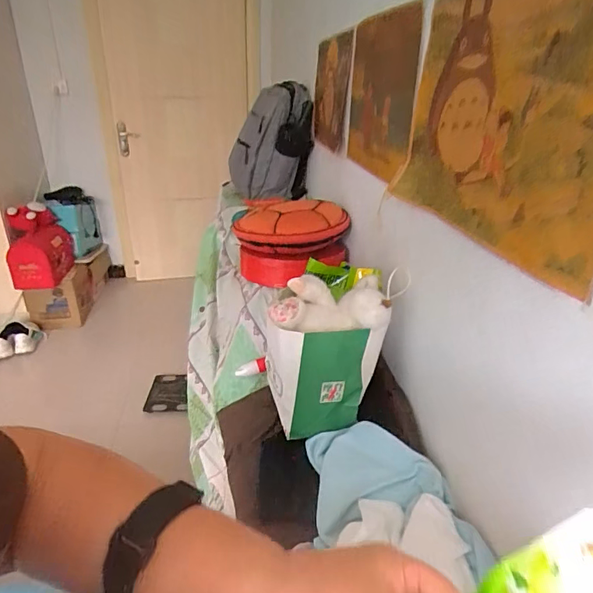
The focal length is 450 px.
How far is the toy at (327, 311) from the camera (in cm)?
78.6
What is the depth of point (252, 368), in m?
0.975
